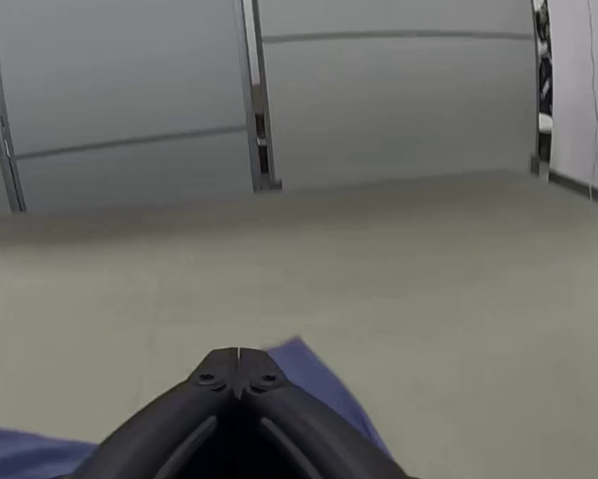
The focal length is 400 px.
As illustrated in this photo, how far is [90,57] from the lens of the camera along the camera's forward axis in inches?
46.82

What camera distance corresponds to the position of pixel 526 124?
1.533 metres

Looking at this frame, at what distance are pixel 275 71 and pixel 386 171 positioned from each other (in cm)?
56.3

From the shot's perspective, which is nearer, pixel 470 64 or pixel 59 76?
pixel 59 76

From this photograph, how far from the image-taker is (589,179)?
6.253 ft

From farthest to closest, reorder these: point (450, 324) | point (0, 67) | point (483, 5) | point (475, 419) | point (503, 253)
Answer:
1. point (483, 5)
2. point (0, 67)
3. point (503, 253)
4. point (450, 324)
5. point (475, 419)

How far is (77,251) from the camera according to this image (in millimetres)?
735

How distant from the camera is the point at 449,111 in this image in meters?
1.456

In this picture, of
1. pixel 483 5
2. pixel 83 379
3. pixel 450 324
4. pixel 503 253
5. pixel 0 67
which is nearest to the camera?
pixel 83 379

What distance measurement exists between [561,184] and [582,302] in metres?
2.152

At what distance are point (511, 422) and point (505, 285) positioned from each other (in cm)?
26.3

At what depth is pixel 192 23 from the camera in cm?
121.0

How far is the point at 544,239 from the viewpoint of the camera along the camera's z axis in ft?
2.206

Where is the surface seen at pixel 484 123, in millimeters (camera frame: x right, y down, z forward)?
(773, -448, 1498)

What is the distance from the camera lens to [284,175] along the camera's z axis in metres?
1.447

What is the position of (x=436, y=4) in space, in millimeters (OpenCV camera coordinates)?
(554, -862, 1293)

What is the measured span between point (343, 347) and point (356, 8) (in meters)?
1.245

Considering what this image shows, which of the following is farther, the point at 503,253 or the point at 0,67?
the point at 0,67

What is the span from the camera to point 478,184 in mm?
1009

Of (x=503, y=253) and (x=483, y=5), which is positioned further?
(x=483, y=5)

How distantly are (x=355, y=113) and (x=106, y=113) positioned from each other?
0.913 metres

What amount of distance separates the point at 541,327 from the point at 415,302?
175 millimetres

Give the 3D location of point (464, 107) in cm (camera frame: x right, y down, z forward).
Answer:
(67.3, -50.1, 145.9)
